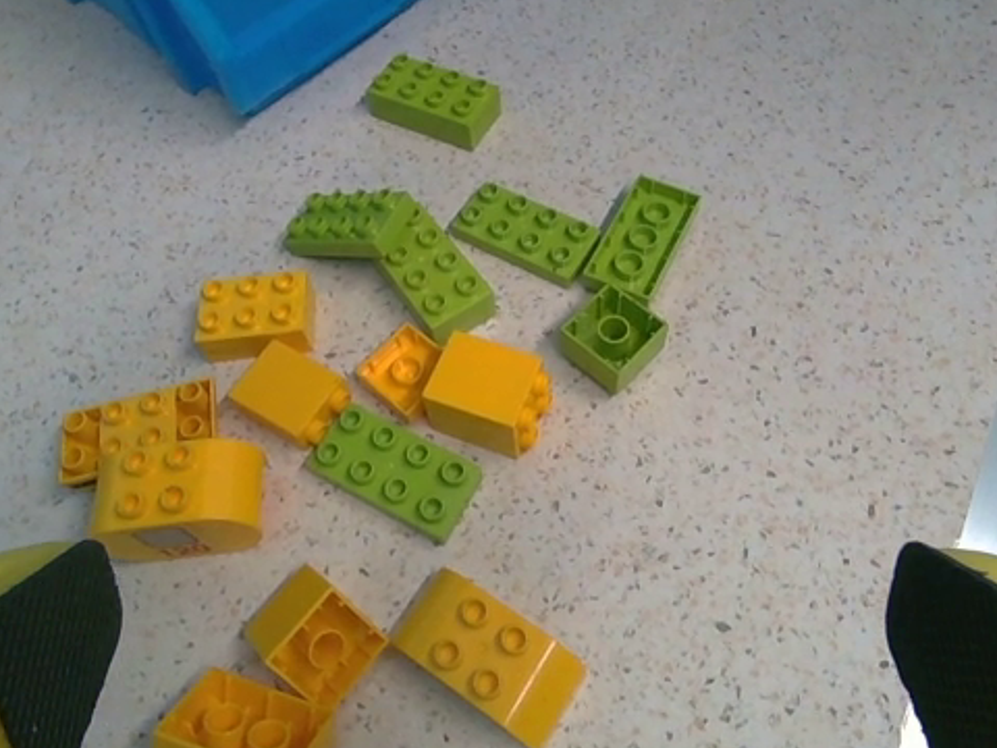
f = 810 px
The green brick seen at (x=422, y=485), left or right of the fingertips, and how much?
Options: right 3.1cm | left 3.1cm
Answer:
left 3.1cm
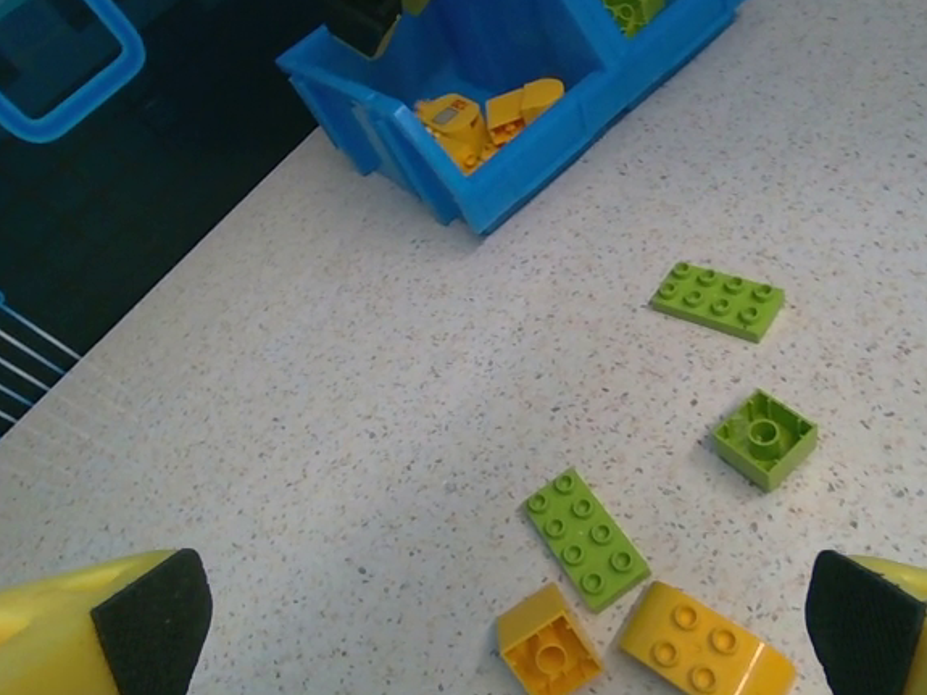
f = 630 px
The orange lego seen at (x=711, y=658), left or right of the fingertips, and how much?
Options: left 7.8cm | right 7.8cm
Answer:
right 7.8cm
